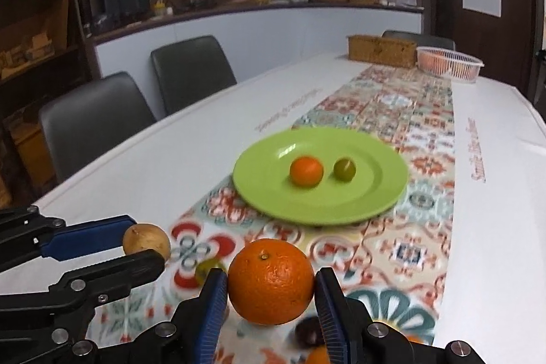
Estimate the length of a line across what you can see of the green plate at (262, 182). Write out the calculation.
Actual size ≈ 21.3 cm
Opposite edges: (233, 176), (407, 176)
Apparent size = 407 − 233 = 174 px
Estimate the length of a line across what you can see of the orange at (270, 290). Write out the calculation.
Actual size ≈ 3.8 cm
Opposite edges: (268, 325), (273, 239)
Apparent size = √((273 − 268)² + (325 − 239)²) = 86 px
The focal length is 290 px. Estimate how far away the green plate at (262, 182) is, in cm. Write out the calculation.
Depth = focal length × actual size / apparent size = 290 × 21.3 / 174 = 35.5 cm
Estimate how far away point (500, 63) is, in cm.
153.2
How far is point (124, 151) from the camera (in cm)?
50.6
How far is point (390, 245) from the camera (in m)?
0.263
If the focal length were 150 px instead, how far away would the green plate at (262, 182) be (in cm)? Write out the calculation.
Depth = focal length × actual size / apparent size = 150 × 21.3 / 174 = 18.4 cm
